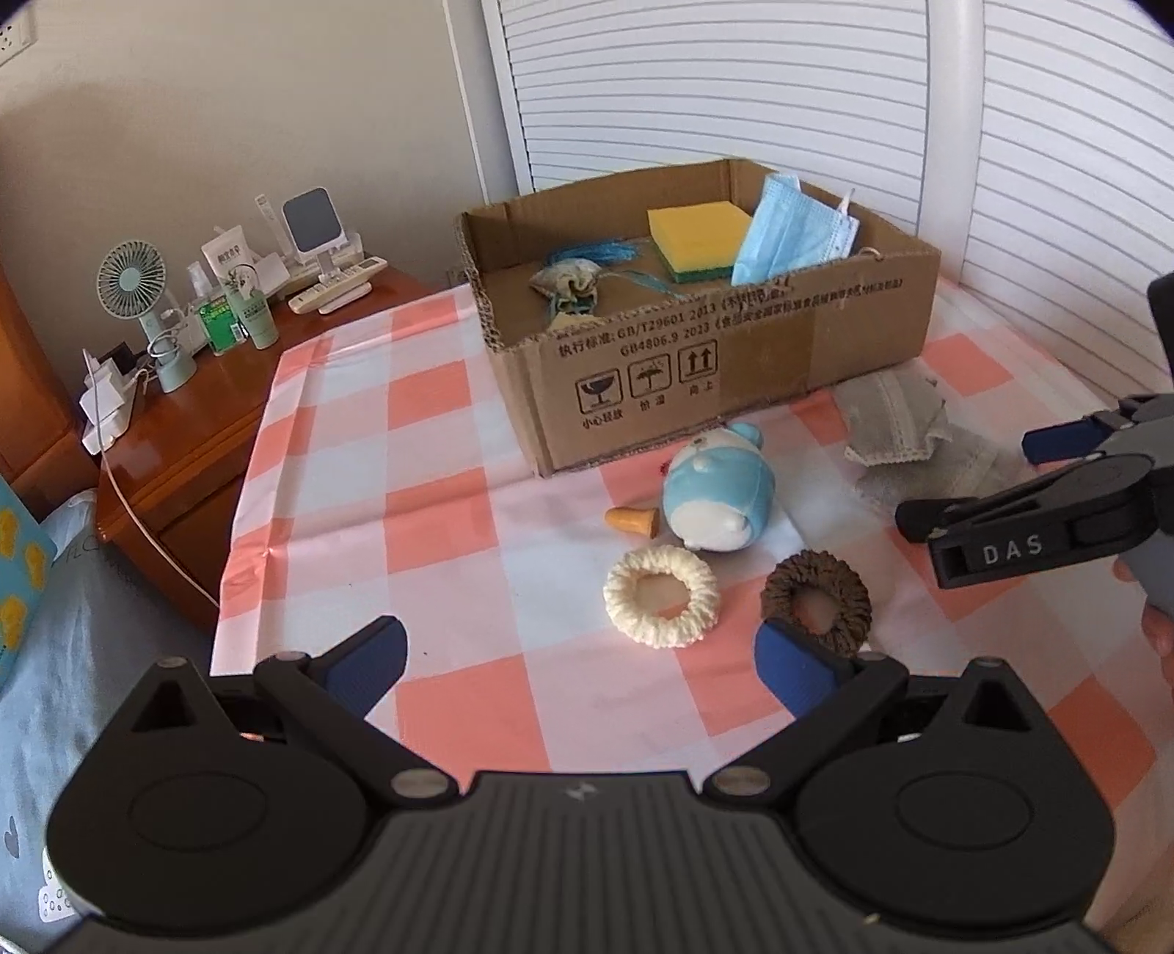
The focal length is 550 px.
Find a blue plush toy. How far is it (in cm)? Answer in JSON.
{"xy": [720, 485], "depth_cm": 19.4}
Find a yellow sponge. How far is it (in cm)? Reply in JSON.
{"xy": [697, 227], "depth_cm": 34.8}
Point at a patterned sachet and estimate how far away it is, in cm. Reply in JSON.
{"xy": [569, 282], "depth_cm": 31.8}
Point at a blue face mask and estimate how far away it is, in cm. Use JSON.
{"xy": [792, 227], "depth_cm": 26.4}
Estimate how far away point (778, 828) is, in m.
0.049
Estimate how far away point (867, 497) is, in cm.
22.6
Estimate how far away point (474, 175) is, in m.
0.869
